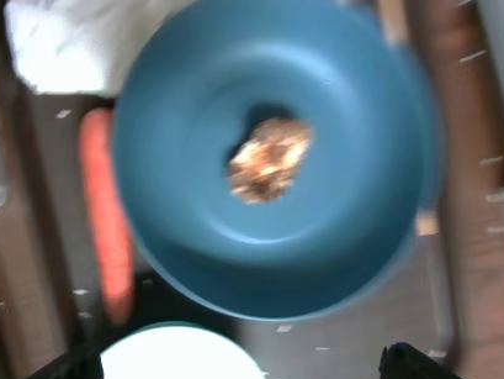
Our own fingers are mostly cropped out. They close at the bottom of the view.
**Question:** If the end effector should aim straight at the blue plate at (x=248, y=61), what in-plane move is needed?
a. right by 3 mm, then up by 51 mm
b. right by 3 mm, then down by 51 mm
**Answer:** a.

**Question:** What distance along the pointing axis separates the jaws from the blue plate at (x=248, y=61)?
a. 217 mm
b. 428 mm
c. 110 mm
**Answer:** a.

